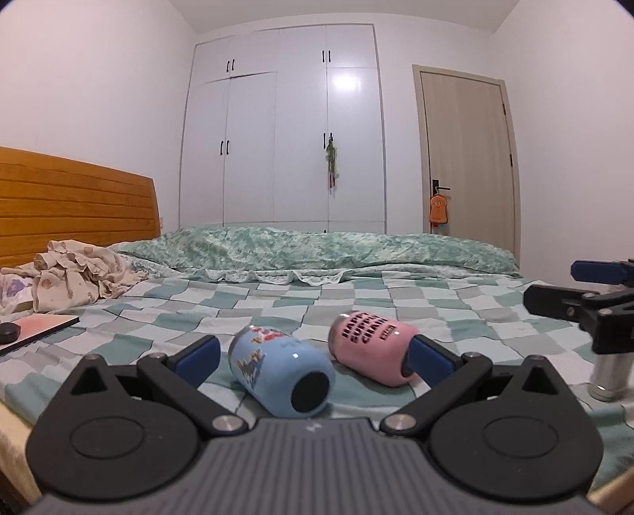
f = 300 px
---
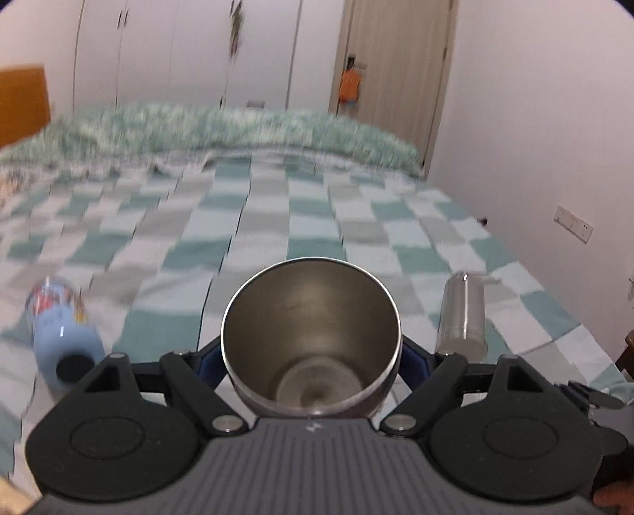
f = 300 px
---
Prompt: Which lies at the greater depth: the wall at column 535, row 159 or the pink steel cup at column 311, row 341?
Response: wall

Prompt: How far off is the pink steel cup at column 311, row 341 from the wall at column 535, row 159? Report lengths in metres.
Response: 1.80

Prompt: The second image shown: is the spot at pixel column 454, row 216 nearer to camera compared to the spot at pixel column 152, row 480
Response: no

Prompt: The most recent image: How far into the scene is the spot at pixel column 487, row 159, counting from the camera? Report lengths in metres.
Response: 1.69

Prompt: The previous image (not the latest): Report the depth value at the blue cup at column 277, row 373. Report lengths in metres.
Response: 0.26

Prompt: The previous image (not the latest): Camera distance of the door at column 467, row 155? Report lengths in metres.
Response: 2.13

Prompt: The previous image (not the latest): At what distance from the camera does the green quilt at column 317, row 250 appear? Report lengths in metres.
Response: 1.18

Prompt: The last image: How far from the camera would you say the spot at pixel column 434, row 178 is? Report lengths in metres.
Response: 2.35

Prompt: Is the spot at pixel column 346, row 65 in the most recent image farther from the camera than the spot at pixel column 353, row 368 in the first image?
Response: yes

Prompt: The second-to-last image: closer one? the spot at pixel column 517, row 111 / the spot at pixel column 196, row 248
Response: spot at pixel column 196, row 248

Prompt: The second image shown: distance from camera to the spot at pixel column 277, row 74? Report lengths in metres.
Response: 1.76

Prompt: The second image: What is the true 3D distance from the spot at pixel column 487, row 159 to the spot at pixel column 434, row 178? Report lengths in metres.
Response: 0.68

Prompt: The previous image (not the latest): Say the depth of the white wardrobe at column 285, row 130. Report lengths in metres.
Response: 2.26

